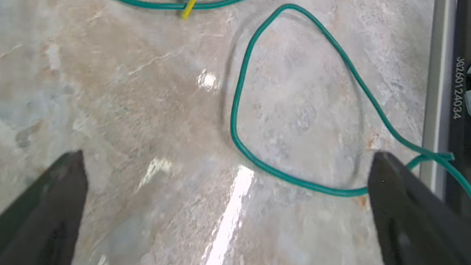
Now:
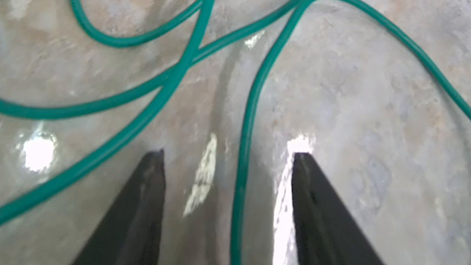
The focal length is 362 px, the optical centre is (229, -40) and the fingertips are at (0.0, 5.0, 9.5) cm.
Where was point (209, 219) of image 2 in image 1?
[219, 106]
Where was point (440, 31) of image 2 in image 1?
[356, 46]
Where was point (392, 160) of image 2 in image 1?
[318, 106]
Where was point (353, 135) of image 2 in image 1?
[298, 87]
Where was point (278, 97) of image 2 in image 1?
[261, 56]
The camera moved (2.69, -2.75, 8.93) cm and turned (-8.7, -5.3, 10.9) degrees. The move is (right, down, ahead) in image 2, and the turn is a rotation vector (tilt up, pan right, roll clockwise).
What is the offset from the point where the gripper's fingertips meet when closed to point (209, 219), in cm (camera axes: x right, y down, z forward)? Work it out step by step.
Same point in image 1: (219, 106)
Lens distortion: small
Without the rotation = (219, 106) rotated by (8.7, 5.3, -10.9) degrees = (274, 42)
Disparity in y = 42 - 219 = -177 px
Pixels from centre = 42 - (-40) = 82 px
Depth = (focal length × move down - pixels from centre × move ahead) / disparity = (362 × (-2.75) - 82 × 8.93) / (-177) = (-995.5 - 732.26) / (-177) = -1727.76 / (-177) = 9.8 cm
Right of the camera ≈ -0.5 cm
Down from the camera ≈ 6.5 cm
From the fingertips = (right, down, depth) - fingertips = (-0.5, 6.5, 9.8) - (0.0, 5.0, 9.5) = (-0.5, 1.5, 0.3) cm
Between the fingers? maybe
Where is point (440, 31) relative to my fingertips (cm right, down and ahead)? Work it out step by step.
Same point in image 1: (356, 46)
Lens distortion: small
Without the rotation = (356, 46) rotated by (8.7, 5.3, -10.9) degrees = (401, -37)
Disparity in y = -37 - 31 = -68 px
Pixels from centre = -37 - (-40) = 3 px
Depth = (focal length × move down - pixels from centre × move ahead) / disparity = (362 × (-2.75) - 3 × 8.93) / (-68) = (-995.5 - 26.79) / (-68) = -1022.29 / (-68) = 15.0 cm
Right of the camera = (x - centre x) × depth / focal length = (440 - 229) × 15.0 / 362 = 8.7 cm
Down from the camera = (y - centre y) × depth / focal length = (31 - (-40)) × 15.0 / 362 = 2.9 cm
From the fingertips = (right, down, depth) - fingertips = (8.7, 2.9, 15.0) - (0.0, 5.0, 9.5) = (8.7, -2.1, 5.5) cm
Between the fingers? no
